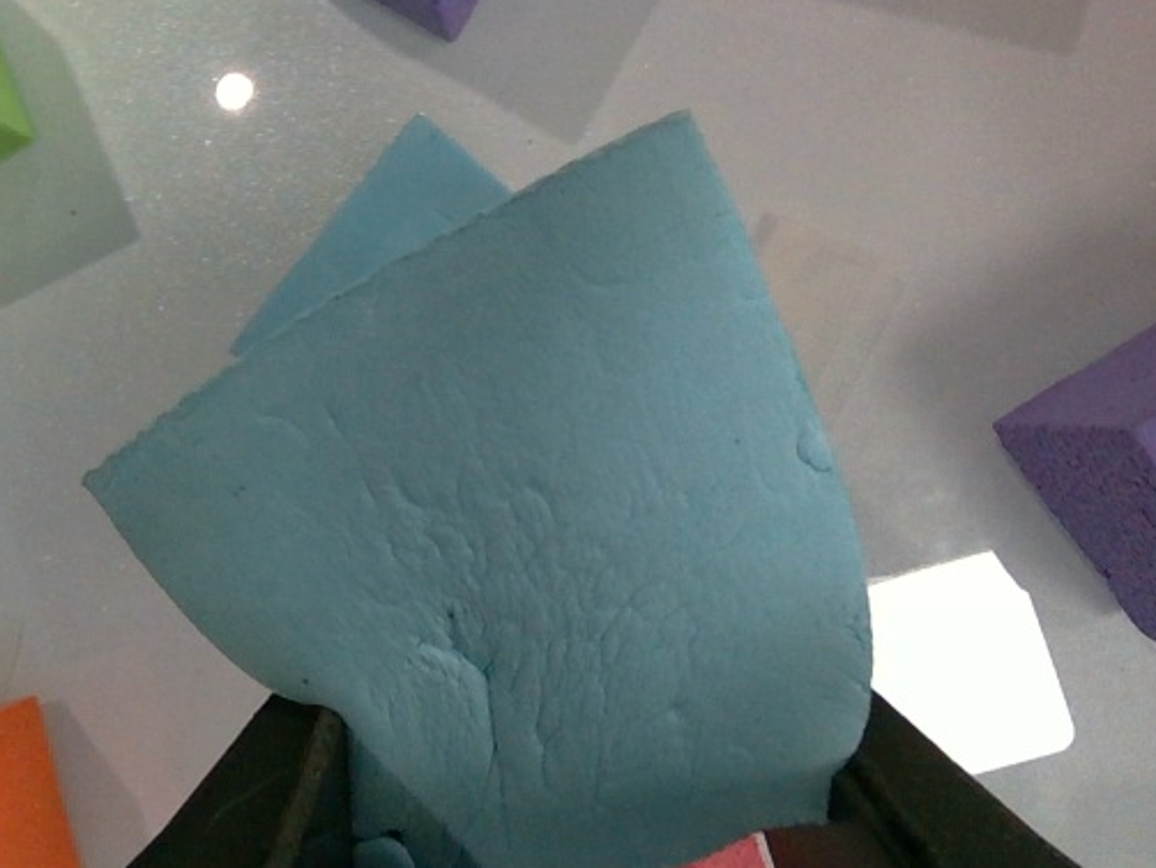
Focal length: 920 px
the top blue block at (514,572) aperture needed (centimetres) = 5
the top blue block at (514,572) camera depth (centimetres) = 8
